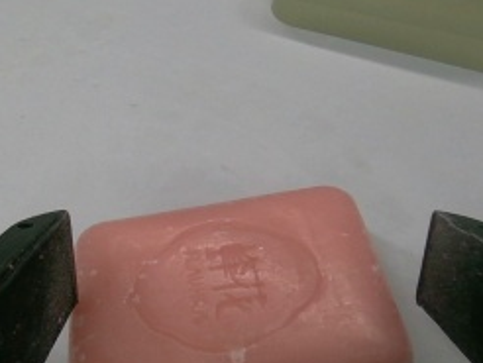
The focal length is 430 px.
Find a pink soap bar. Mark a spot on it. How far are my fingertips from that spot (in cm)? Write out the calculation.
Where the fingertips would meet: at (245, 242), depth ~ 11.2 cm
Pink soap bar: at (236, 322), depth ~ 10.0 cm
Forward = object depth - fingertip depth = 10.0 - 11.2 = -1.2 cm
Right of the fingertips ~ -0.3 cm
Down from the fingertips ~ 1.8 cm
Total distance = sqrt(forward**2 + right**2 + down**2) = sqrt((-1.2)**2 + (-0.3)**2 + 1.8**2) = 2.2 cm
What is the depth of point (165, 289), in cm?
10.7
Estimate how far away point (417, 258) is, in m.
0.131
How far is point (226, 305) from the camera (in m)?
0.102
